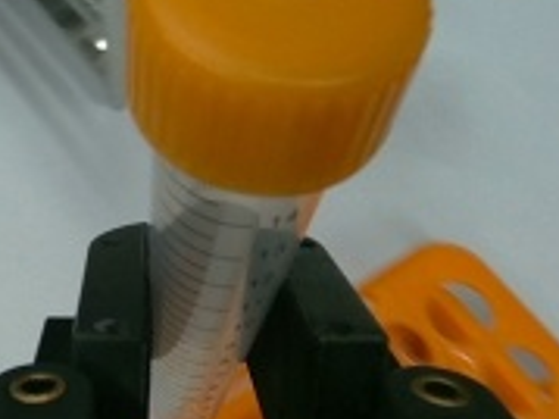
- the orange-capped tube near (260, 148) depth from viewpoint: 5.2 centimetres.
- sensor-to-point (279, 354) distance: 8.6 centimetres.
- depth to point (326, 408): 7.5 centimetres.
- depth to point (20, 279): 23.5 centimetres.
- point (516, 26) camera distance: 32.4 centimetres.
